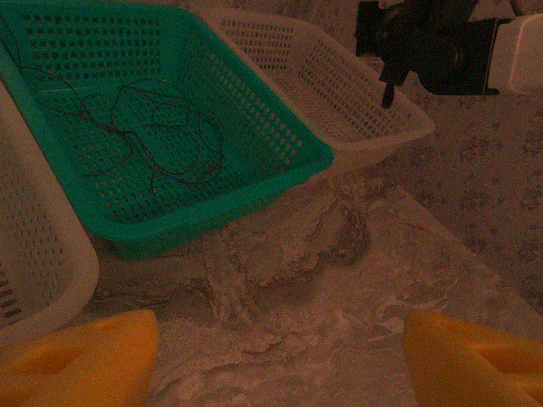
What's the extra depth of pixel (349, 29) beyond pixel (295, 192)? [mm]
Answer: It's 148 mm farther away.
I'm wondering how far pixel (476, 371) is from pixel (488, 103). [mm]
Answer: 555 mm or so.
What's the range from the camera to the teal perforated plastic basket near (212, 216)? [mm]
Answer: Depth: 260 mm.
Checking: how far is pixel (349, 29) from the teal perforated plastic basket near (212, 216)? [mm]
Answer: My estimate is 524 mm.
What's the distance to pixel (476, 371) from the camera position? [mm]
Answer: 61 mm.
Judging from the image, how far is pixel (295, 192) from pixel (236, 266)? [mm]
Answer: Somewhere around 154 mm.
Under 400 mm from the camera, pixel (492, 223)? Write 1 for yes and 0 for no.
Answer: 0
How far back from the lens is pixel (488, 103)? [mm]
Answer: About 499 mm from the camera.
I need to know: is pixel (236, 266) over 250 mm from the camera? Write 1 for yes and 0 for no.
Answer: 1
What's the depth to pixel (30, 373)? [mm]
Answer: About 64 mm from the camera.
